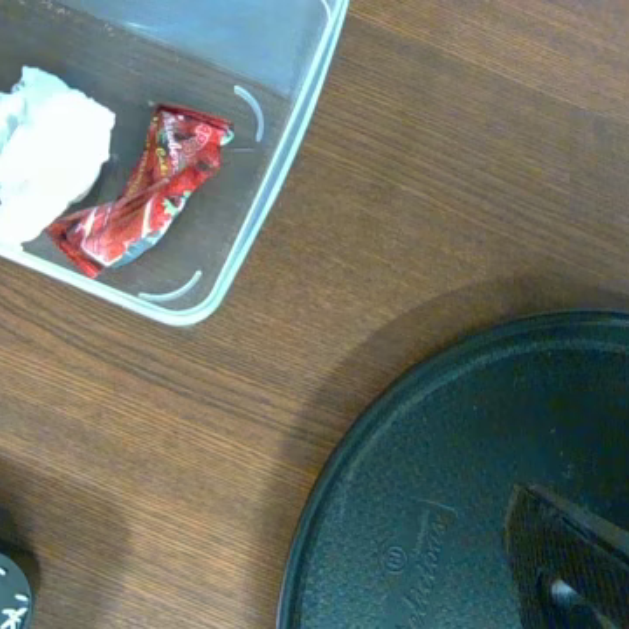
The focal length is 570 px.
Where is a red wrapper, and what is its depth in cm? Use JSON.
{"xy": [103, 235], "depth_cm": 29.7}
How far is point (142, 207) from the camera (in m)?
0.297
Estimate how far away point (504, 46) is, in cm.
36.9
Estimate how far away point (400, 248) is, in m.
0.341
